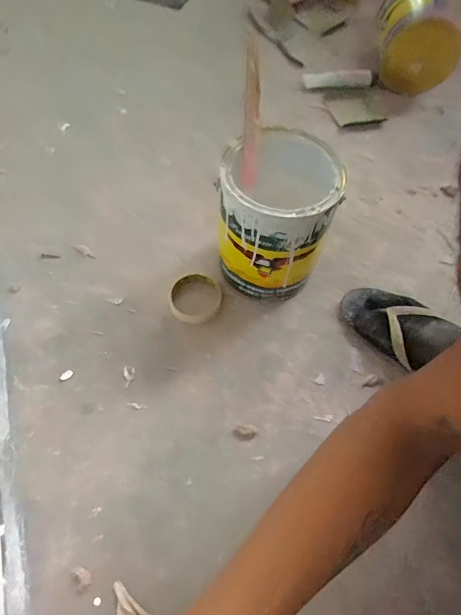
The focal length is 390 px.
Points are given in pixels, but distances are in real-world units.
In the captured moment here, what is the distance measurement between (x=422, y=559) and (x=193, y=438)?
0.316 metres

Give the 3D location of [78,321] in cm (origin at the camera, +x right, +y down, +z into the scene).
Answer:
(-23.8, 2.2, 61.6)

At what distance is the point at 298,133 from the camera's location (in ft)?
1.762

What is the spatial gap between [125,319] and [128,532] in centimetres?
29.6

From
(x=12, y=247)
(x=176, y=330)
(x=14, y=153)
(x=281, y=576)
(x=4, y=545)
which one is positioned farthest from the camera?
(x=14, y=153)

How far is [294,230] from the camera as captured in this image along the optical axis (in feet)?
1.632

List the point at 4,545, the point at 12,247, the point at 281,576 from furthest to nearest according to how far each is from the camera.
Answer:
the point at 12,247 > the point at 4,545 > the point at 281,576

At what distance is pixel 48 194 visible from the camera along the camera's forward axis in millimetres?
734

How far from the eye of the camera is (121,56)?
52.53 inches

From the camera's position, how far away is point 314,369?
1.964 ft

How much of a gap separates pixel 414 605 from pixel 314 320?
38.1cm

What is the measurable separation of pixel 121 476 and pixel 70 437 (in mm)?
88

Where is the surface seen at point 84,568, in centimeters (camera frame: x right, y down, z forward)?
(-16.9, 30.2, 45.7)

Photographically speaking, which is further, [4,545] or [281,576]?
[4,545]

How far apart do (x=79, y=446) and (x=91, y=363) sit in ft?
0.392

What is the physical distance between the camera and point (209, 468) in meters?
0.520

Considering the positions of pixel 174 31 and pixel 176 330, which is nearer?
pixel 176 330

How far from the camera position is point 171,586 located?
45.1 centimetres

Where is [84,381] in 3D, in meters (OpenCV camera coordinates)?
(-0.211, 0.108, 0.570)

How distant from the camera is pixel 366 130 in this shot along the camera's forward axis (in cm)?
93.6

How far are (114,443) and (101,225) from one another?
382 millimetres

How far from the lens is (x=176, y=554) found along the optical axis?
0.469 meters

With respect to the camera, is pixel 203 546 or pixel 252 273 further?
pixel 252 273
